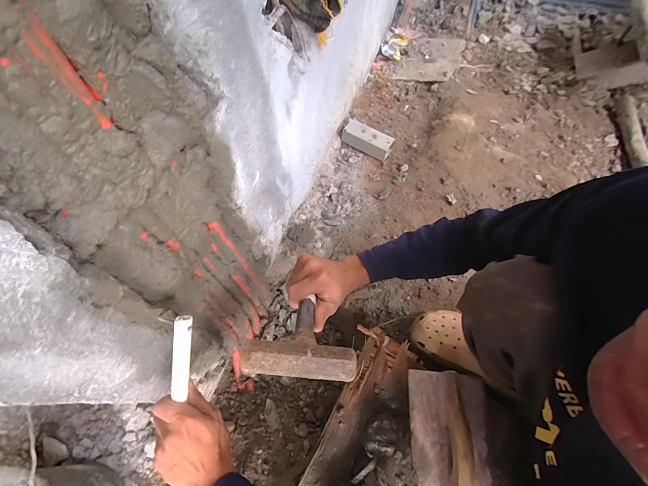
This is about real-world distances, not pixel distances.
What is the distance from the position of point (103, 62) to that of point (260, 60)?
23.0 centimetres

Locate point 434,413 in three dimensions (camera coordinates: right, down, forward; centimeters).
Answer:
(20.7, 32.1, 53.4)

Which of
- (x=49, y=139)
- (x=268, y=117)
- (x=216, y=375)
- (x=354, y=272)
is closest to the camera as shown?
(x=49, y=139)

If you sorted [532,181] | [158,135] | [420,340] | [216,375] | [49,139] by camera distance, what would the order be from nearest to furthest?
[49,139]
[158,135]
[420,340]
[216,375]
[532,181]

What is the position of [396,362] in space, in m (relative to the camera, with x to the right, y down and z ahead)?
(0.157, 0.257, 0.611)

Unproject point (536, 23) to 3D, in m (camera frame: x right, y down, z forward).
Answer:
(0.922, -0.955, 1.233)

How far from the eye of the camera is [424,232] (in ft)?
1.48

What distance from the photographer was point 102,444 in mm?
555

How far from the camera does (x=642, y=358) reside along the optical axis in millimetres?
70

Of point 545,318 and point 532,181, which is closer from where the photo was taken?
point 545,318

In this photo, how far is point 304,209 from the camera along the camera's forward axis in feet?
2.88

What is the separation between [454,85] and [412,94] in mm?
153

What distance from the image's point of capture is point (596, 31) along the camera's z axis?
1.16 metres

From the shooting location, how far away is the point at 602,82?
1.02m

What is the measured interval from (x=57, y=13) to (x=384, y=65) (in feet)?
4.20

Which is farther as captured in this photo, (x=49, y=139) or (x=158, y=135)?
(x=158, y=135)

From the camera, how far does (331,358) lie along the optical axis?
0.879 feet

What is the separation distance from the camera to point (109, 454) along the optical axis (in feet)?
1.77

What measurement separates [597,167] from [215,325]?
1.22m

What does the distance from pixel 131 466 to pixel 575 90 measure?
1.70 meters

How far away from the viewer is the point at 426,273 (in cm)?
45.7

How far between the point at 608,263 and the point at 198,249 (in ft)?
1.64

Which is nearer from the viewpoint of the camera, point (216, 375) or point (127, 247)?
point (127, 247)
